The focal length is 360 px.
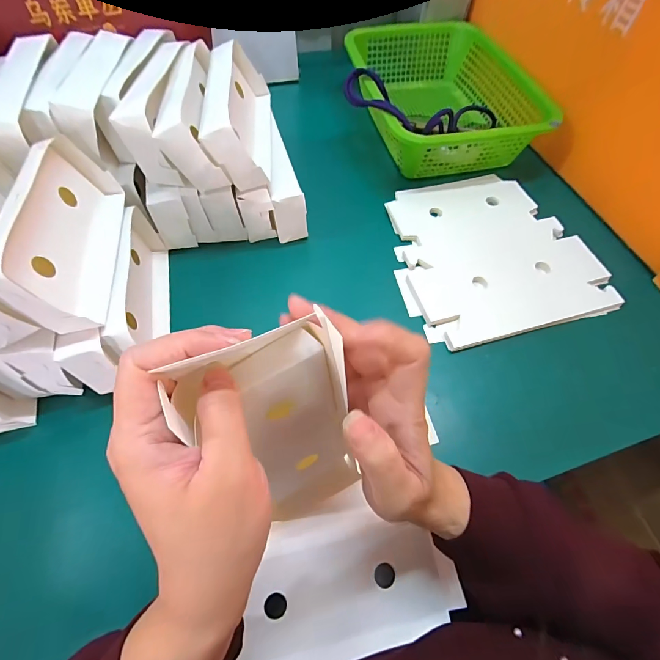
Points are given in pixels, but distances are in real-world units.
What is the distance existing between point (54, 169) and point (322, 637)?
0.489 m

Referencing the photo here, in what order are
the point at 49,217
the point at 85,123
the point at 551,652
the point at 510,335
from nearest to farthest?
the point at 551,652, the point at 49,217, the point at 85,123, the point at 510,335

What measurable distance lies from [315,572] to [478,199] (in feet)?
1.737

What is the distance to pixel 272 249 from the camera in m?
0.519

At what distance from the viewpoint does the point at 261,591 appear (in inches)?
11.77

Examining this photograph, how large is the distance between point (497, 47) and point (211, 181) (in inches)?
23.28

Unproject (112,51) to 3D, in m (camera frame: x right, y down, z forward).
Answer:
(-0.260, -0.334, 0.430)

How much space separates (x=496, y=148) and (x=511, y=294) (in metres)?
0.258

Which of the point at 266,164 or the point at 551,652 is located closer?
the point at 551,652

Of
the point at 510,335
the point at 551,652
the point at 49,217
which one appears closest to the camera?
the point at 551,652

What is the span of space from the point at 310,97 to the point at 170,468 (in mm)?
793

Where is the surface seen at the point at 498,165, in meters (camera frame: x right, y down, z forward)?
(0.280, -0.273, 0.596)

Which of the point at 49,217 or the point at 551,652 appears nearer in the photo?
the point at 551,652

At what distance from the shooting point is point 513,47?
643 mm

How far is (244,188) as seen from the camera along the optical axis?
435 millimetres

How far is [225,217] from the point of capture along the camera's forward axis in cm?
46.5

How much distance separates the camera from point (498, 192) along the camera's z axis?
0.554m

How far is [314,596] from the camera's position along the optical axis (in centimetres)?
30.2

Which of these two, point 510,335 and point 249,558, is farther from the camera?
point 510,335

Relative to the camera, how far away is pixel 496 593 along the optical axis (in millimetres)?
265

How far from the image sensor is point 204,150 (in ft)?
1.280

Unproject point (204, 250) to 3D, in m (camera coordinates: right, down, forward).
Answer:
(-0.176, -0.112, 0.503)

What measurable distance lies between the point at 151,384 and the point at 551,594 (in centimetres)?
29.1
